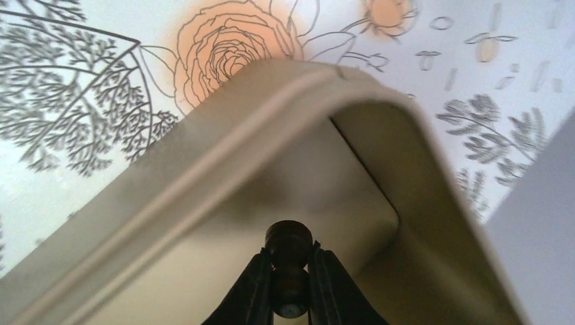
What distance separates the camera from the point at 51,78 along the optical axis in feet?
0.26

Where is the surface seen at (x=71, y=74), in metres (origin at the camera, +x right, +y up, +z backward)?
(-0.059, 0.025, -0.079)

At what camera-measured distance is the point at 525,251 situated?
0.17 meters

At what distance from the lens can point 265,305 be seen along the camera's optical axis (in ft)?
0.24

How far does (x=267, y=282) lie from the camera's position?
0.256 ft

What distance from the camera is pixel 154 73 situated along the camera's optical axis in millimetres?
84

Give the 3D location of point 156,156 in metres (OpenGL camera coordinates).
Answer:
(-0.040, 0.003, -0.087)

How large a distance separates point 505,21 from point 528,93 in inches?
1.46

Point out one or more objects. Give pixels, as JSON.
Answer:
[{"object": "tan box", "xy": [203, 156]}]

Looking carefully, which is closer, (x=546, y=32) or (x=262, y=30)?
(x=262, y=30)

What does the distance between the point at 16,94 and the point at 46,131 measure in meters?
0.01

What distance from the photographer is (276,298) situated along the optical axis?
0.08 meters

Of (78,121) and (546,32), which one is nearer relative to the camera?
(78,121)

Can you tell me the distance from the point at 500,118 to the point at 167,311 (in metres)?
0.16

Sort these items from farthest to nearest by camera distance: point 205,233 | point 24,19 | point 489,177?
point 489,177
point 205,233
point 24,19

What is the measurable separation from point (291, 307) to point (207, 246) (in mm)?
43

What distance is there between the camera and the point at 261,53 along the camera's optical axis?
9.1cm

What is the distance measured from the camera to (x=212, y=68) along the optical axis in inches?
3.48
